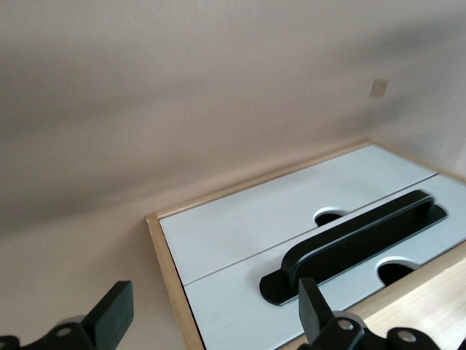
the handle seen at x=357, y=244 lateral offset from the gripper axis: right: 12 cm
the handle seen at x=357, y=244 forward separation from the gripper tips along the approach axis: 10 cm
